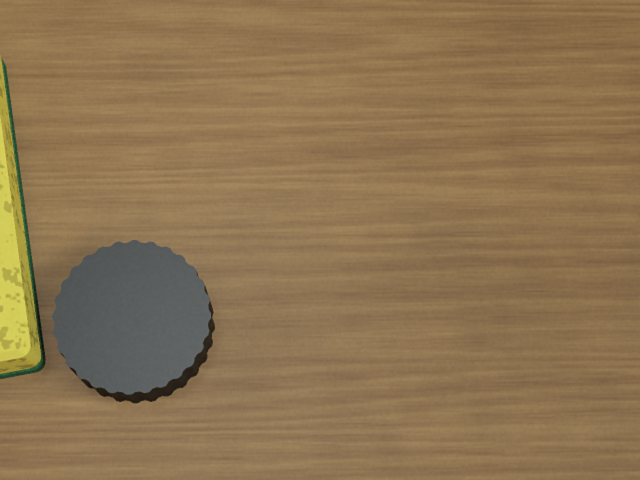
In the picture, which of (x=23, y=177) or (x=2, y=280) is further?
(x=23, y=177)

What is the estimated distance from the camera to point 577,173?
1.344 ft

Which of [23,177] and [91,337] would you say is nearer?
[91,337]

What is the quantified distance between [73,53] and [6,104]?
3.0cm

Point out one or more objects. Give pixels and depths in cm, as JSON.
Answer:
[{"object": "cap", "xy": [134, 321], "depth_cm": 38.0}]

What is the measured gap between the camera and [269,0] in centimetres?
42.7

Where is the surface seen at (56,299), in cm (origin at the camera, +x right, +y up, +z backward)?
(-7.8, -1.8, -38.2)

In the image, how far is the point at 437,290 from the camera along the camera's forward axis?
0.398 m

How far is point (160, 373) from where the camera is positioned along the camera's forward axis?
375 millimetres

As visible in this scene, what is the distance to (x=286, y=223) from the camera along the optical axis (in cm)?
40.5

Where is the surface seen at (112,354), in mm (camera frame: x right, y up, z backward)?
(-61, -33, -377)

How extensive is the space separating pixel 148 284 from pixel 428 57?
11.9 centimetres

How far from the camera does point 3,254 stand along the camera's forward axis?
375 millimetres

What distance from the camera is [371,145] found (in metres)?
0.412

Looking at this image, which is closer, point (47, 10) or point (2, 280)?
point (2, 280)

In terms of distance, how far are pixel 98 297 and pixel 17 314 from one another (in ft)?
0.081

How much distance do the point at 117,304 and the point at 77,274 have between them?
0.015 meters

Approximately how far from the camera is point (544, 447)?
38.4 centimetres
